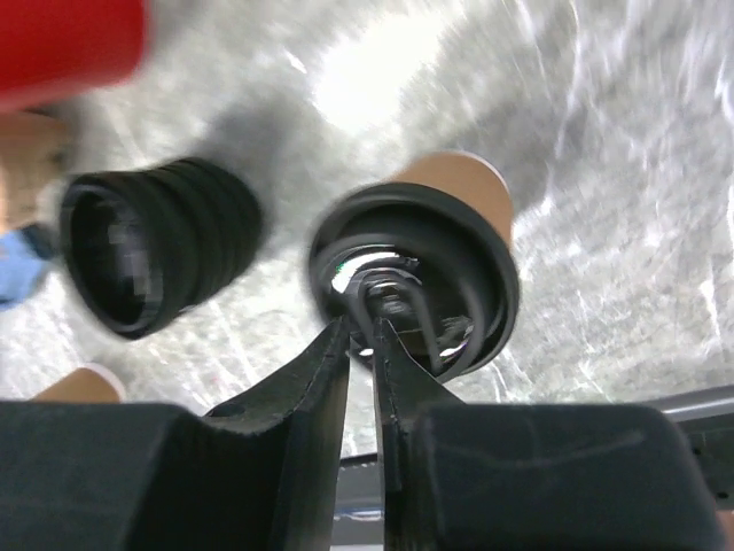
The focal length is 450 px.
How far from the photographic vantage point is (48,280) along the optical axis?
0.472 metres

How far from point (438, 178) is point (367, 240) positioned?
46mm

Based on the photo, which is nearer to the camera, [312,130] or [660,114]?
[660,114]

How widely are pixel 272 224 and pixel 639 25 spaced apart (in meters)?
0.230

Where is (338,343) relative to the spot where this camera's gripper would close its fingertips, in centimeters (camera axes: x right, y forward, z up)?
(-0.5, -2.6, -0.1)

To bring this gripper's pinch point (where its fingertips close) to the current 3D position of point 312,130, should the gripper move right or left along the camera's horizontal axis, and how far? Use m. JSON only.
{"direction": "left", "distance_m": 0.031}

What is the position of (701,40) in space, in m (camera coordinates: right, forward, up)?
(0.129, 0.176, 0.092)

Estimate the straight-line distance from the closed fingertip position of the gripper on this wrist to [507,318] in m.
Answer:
0.055

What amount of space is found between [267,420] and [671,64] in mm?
210

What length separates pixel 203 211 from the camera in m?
0.250

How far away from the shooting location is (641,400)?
0.274 m

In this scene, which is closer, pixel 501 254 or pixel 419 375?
pixel 419 375

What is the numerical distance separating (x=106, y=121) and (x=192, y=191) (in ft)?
0.430

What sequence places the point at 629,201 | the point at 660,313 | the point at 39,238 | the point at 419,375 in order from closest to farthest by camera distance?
the point at 419,375 < the point at 629,201 < the point at 660,313 < the point at 39,238

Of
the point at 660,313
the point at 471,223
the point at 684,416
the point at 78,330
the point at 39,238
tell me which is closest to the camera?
the point at 471,223

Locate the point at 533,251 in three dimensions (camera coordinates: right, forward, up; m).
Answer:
(0.088, 0.249, 0.012)

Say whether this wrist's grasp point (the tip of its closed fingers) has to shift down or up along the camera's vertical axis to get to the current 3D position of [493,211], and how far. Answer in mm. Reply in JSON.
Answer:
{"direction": "up", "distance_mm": 43}

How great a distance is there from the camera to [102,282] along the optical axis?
25.7 cm

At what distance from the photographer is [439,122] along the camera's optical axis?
23.1cm

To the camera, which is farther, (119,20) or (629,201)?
(119,20)

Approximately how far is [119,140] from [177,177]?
0.112 m

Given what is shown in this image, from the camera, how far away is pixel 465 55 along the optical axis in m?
0.211

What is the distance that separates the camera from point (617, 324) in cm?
25.3

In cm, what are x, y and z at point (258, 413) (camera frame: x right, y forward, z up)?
(-1.9, 7.2, -2.3)

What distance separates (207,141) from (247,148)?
31 millimetres

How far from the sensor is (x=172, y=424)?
1.40 inches

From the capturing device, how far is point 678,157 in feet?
0.655
